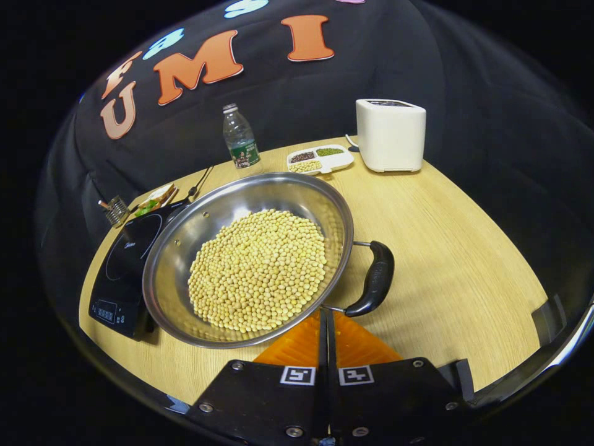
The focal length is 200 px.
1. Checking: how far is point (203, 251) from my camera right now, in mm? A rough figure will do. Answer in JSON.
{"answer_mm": 269}
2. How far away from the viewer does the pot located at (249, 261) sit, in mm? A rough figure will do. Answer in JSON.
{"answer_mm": 241}
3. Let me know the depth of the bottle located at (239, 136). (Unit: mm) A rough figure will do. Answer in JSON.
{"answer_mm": 356}
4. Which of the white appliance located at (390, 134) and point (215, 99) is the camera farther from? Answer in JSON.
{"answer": "point (215, 99)"}
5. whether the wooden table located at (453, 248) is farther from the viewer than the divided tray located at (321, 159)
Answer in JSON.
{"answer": false}
